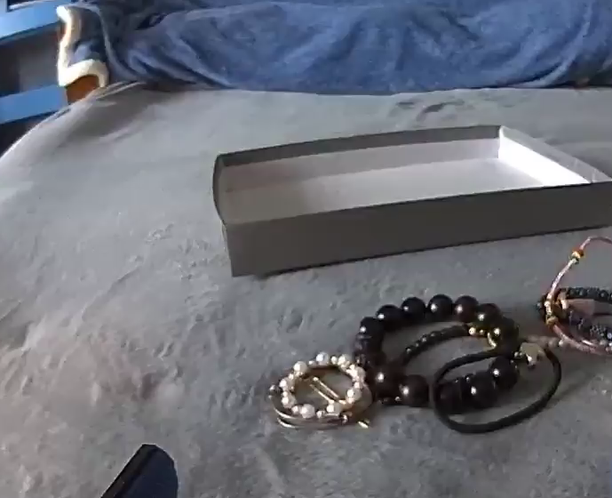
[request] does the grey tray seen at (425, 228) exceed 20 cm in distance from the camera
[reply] Yes
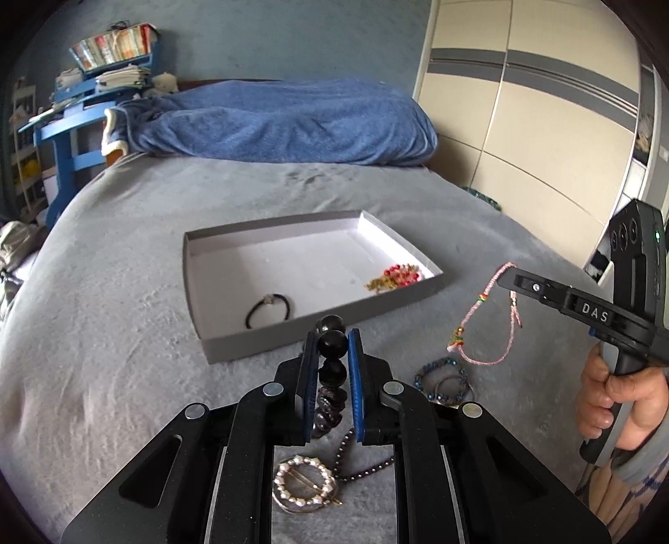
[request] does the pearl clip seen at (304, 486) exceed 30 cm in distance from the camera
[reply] No
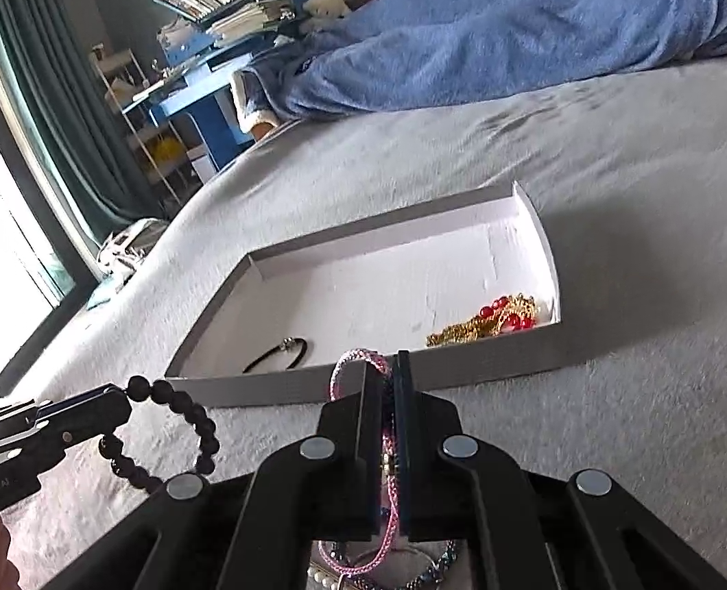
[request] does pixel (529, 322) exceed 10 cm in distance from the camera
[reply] Yes
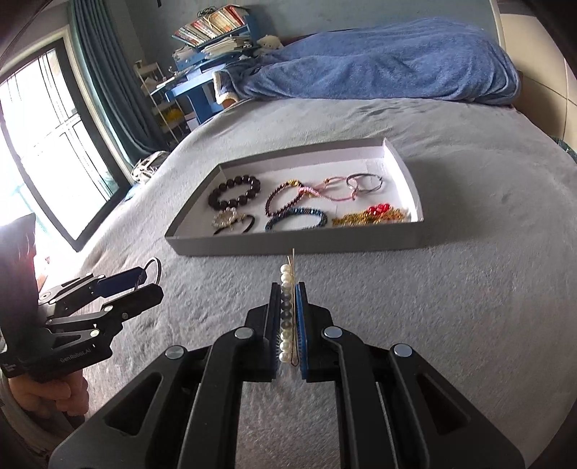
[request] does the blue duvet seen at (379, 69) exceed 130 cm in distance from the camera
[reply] No
